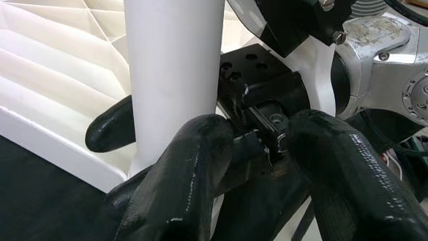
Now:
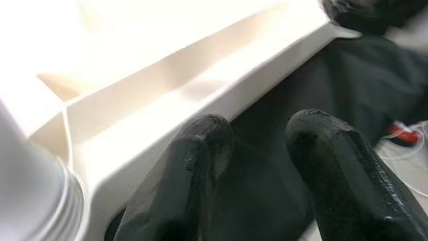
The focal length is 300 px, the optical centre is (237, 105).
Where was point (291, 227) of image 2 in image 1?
[258, 213]
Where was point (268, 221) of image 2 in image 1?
[239, 210]
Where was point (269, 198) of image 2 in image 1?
[240, 193]
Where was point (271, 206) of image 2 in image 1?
[242, 199]
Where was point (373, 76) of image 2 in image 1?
hidden
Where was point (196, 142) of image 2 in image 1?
on the gripper
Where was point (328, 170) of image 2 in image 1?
on the gripper
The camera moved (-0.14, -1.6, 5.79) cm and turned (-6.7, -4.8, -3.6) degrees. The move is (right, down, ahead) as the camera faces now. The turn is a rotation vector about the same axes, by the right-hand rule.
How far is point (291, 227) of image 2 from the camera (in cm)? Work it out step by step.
In image 1: (258, 213)
Lens distortion: small
Without the rotation = (258, 213) rotated by (6.7, 4.8, 3.6) degrees = (277, 177)
Shift in y = 177 - 227 = -50 px
Pixels from centre = 177 - 105 = 72 px
Depth = (focal length * move down - pixels from centre * move ahead) / shift = (300 * (-1.6) - 72 * 5.79) / (-50) = (-480 - 416.88) / (-50) = -896.88 / (-50) = 17.9 cm
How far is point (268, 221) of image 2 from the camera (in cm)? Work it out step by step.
In image 1: (239, 210)
Lens distortion: small
Without the rotation = (239, 210) rotated by (6.7, 4.8, 3.6) degrees = (258, 173)
Shift in y = 173 - 221 = -48 px
Pixels from centre = 173 - 105 = 68 px
Depth = (focal length * move down - pixels from centre * move ahead) / shift = (300 * (-1.6) - 68 * 5.79) / (-48) = (-480 - 393.72) / (-48) = -873.72 / (-48) = 18.2 cm
